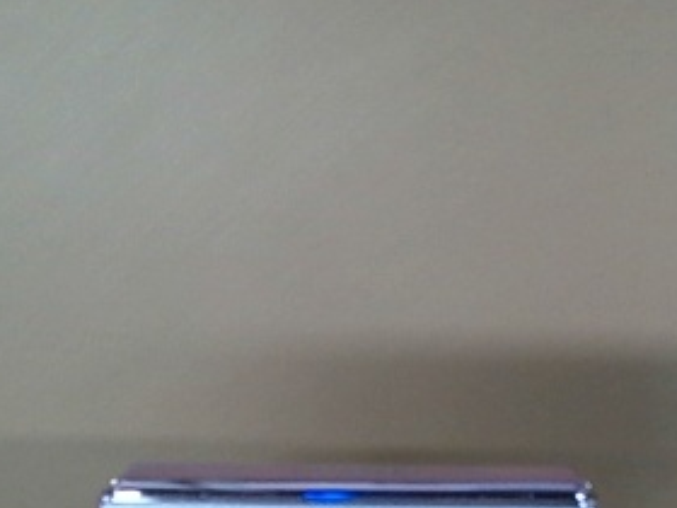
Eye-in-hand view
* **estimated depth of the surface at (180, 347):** 22.2 centimeters.
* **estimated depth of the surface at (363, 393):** 21.9 centimeters.
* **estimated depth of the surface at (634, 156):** 21.4 centimeters.
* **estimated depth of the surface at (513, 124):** 21.6 centimeters.
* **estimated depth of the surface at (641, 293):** 21.5 centimeters.
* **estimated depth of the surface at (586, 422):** 21.6 centimeters.
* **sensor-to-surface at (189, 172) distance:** 22.0 centimeters.
